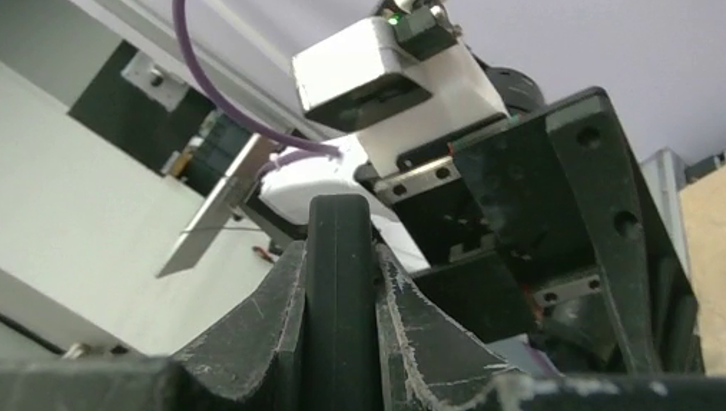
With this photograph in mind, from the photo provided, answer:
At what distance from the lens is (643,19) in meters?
0.650

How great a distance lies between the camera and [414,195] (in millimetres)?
261

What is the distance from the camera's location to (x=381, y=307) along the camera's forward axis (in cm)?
11.5

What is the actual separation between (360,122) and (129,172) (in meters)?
3.032

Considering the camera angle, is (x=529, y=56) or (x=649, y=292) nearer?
(x=649, y=292)

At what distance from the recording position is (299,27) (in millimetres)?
856

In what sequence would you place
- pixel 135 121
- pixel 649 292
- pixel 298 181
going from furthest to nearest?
pixel 135 121 → pixel 298 181 → pixel 649 292

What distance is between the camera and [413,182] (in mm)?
257

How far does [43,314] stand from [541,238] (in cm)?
280.9

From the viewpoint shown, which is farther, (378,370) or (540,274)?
(540,274)

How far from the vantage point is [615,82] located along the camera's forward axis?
714 millimetres

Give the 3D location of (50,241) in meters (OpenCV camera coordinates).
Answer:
(-1.357, 0.155, 2.664)

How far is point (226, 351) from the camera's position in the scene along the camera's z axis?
92 mm

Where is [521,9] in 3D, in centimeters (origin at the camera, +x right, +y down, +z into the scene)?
(17.8, -22.0, 69.0)

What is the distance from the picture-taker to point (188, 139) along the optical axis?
4.131 ft

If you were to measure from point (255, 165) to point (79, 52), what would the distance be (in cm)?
251.0

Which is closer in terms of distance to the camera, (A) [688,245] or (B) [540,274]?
(B) [540,274]

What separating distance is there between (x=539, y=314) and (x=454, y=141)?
0.086m

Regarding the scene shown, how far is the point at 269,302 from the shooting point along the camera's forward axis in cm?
11.5

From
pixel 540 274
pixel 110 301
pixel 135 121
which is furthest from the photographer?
pixel 110 301

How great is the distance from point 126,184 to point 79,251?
43.4 cm

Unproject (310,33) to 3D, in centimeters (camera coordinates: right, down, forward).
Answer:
(-7.4, -24.0, 85.4)

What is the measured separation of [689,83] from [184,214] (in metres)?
2.716
